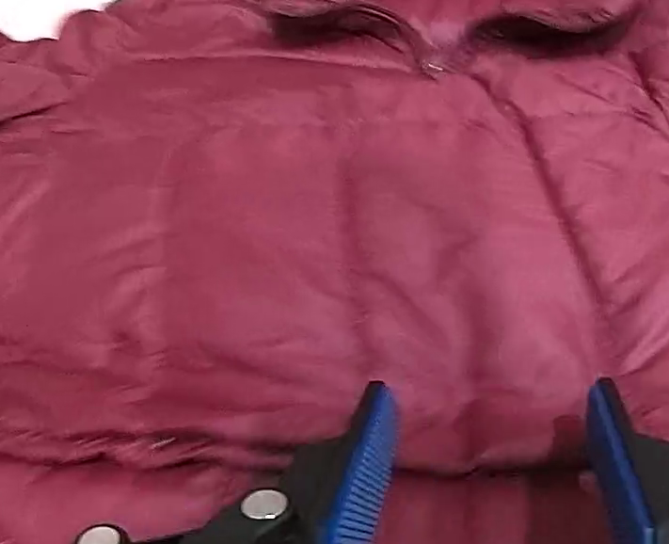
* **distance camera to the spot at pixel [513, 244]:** 157mm
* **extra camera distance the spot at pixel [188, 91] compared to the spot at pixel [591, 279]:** 116mm
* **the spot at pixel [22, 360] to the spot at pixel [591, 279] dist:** 182mm
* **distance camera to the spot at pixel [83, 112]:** 275mm
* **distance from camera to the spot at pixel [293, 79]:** 254mm
